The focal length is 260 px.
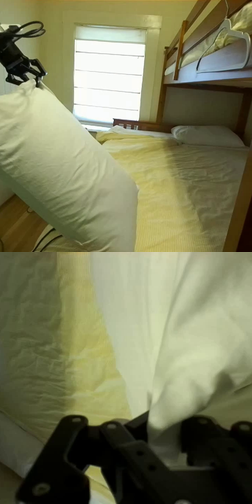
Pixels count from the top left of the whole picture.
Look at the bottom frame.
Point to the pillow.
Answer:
(222, 322)

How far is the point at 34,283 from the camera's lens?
1041 mm

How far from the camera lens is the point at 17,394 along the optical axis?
1630 mm

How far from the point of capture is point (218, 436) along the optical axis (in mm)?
110

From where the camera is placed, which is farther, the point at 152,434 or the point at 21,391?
the point at 21,391

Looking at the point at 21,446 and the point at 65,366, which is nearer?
the point at 65,366

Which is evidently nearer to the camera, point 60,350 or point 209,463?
point 209,463

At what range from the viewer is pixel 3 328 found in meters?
1.362

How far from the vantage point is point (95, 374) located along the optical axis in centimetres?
106.8

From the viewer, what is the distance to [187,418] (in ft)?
0.438

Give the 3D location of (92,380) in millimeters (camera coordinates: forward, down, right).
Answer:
(1099, 13, -142)

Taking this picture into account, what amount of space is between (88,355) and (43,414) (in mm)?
689

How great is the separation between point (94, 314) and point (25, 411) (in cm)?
104.8

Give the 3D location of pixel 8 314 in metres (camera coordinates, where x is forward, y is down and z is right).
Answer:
(1.269, -0.313, -0.584)

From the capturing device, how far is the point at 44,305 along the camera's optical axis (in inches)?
41.92

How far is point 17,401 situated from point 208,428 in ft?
5.691

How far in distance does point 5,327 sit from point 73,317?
0.558m

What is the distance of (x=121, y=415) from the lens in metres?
1.084
